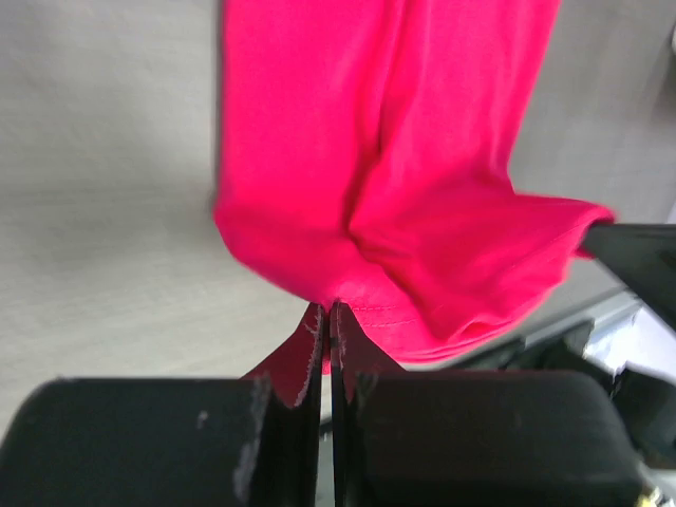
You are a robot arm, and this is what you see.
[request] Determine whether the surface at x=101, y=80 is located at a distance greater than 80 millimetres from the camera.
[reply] yes
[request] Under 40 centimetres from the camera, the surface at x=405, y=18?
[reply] yes
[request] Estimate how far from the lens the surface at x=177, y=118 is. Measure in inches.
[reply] around 6.0 inches
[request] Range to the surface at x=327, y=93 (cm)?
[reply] around 18.0 centimetres
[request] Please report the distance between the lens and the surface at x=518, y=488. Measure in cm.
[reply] around 2.9 centimetres
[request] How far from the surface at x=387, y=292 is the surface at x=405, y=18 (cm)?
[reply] around 12.5 centimetres
